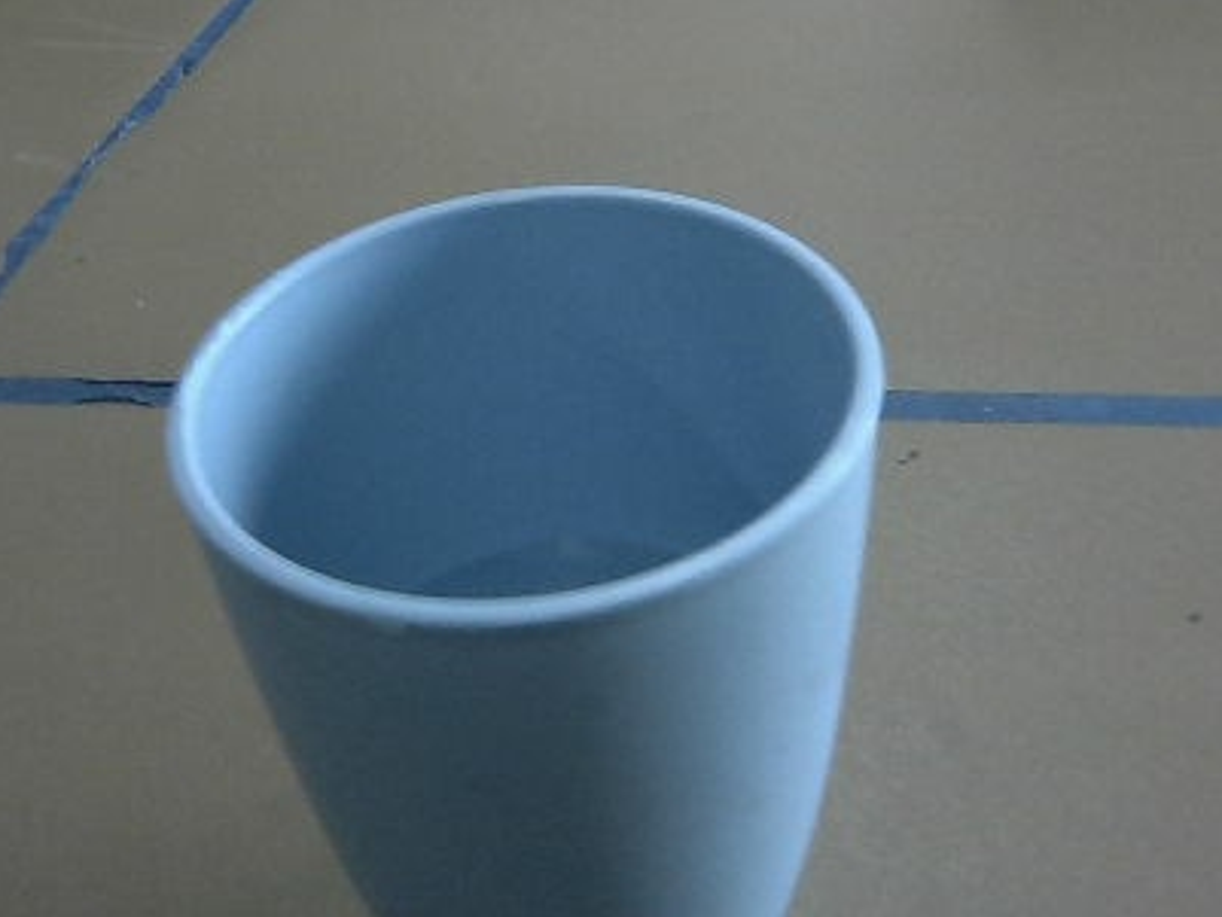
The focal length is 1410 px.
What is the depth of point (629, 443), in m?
0.199
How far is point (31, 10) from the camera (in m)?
0.553
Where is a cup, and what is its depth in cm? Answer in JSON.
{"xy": [528, 455], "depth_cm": 19.9}
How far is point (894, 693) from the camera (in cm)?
24.7
